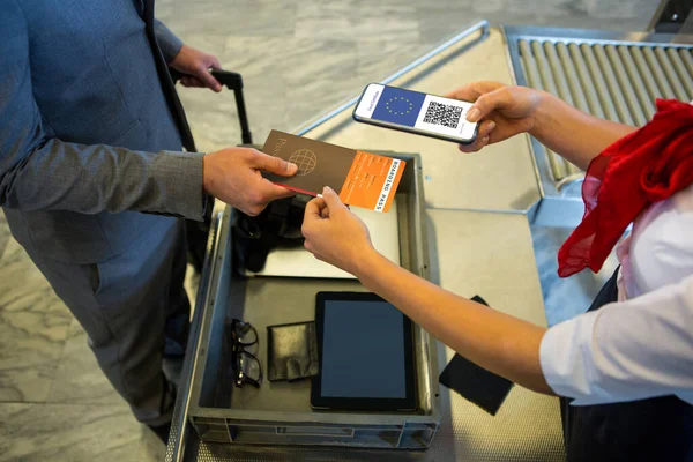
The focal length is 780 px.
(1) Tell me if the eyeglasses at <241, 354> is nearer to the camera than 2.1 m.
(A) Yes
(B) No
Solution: (A) Yes
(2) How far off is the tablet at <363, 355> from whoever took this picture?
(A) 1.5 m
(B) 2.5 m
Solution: (A) 1.5 m
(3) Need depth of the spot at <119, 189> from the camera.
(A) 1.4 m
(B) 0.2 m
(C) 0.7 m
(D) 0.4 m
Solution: (A) 1.4 m
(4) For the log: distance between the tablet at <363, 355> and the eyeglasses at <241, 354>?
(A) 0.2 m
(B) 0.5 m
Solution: (A) 0.2 m
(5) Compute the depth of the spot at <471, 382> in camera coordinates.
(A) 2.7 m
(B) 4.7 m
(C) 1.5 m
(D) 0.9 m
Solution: (C) 1.5 m
